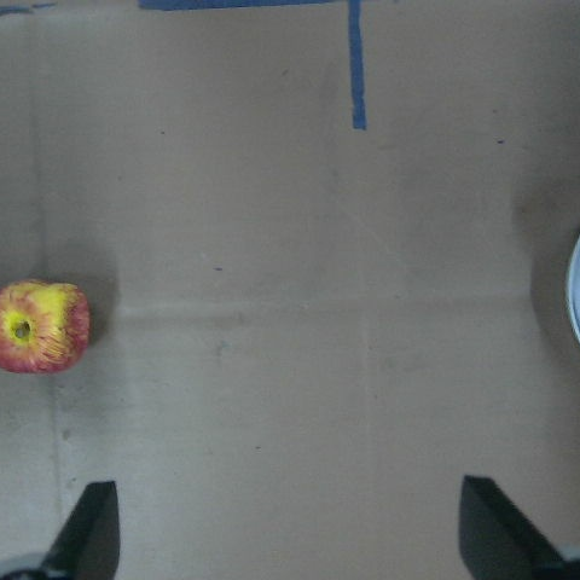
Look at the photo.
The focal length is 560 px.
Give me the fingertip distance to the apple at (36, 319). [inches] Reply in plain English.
The apple at (36, 319) is 10 inches away.
